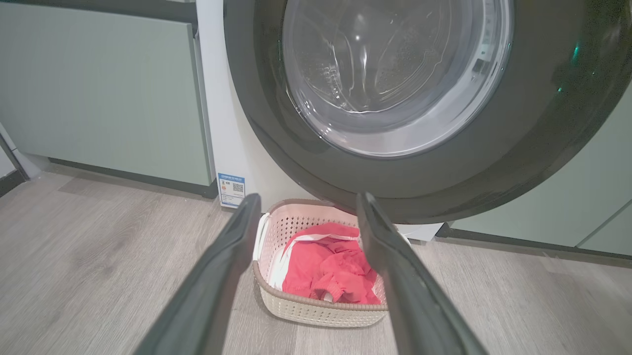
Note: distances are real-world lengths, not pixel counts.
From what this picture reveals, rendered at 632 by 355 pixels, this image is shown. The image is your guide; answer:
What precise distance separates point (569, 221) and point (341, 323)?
0.691 m

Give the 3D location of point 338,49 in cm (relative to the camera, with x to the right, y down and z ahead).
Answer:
(4.2, -25.7, 44.5)

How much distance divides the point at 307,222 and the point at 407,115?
0.331m

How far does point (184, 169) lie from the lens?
0.637 m

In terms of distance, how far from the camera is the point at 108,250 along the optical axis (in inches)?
22.73

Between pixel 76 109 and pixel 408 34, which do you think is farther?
pixel 76 109

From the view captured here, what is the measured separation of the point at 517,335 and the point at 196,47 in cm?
95.2

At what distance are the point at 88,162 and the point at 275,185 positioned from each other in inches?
21.32

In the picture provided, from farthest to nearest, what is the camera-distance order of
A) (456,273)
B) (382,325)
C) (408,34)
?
(456,273) > (382,325) > (408,34)

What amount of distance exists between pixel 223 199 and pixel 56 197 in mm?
503

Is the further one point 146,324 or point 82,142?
point 82,142

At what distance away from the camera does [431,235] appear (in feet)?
2.282

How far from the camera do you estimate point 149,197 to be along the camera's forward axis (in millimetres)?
727

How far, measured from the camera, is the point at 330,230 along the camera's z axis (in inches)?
23.59

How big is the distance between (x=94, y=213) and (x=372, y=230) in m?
0.858

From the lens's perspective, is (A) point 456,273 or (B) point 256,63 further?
(A) point 456,273

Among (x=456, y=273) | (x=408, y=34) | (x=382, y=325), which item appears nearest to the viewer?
(x=408, y=34)

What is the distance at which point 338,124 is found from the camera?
0.516 meters

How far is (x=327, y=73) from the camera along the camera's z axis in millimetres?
473

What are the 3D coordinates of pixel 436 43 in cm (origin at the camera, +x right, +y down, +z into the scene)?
(20.7, -24.8, 40.8)

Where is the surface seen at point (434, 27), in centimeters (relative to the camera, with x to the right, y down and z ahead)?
(19.6, -26.5, 39.0)

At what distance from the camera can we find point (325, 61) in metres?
0.461

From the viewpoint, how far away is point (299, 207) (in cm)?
58.3
